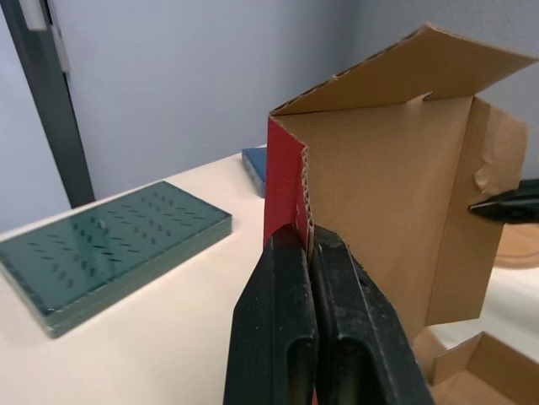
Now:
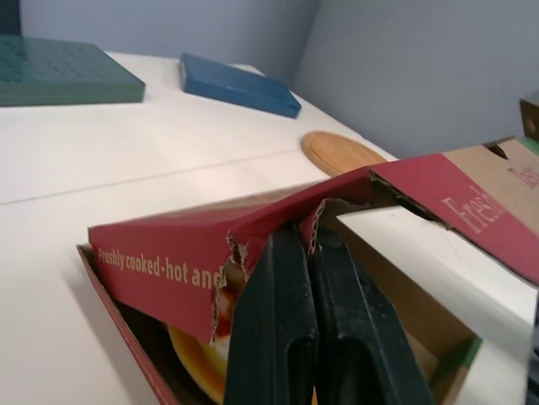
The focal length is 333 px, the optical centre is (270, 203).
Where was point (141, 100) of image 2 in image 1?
[230, 232]
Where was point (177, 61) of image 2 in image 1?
[238, 156]
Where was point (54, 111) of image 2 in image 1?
[158, 288]
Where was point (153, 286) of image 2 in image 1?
out of view
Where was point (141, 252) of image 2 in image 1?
out of view
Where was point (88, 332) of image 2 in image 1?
out of view
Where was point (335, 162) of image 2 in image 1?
hidden
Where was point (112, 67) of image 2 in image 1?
[192, 205]
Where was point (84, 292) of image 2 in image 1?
out of view
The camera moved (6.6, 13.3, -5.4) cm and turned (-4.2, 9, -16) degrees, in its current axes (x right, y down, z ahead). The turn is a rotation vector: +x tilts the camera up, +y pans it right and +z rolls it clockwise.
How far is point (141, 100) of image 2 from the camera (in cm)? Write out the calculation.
Same point in image 1: (230, 232)
Lens distortion: small
Corrected for the turn = (230, 232) rotated by (4.2, -9, 16) degrees = (173, 188)
Shift in y = 188 − 100 = 88 px
Pixels from centre = 188 − 203 = -15 px
Depth = (focal length × move down − pixels from centre × move ahead) ÷ shift = (333 × 13.3 − (-15) × (-5.4)) ÷ 88 = (4428.9 − 81) ÷ 88 = 4347.9 ÷ 88 = 49.4 cm
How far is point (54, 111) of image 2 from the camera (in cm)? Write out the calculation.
Same point in image 1: (158, 288)
Lens distortion: small
Corrected for the turn = (158, 288) rotated by (4.2, -9, 16) degrees = (81, 224)
Shift in y = 224 − 111 = 113 px
Pixels from centre = 224 − 203 = 21 px
Depth = (focal length × move down − pixels from centre × move ahead) ÷ shift = (333 × 13.3 − 21 × (-5.4)) ÷ 113 = (4428.9 − (-113.4)) ÷ 113 = 4542.3 ÷ 113 = 40.2 cm
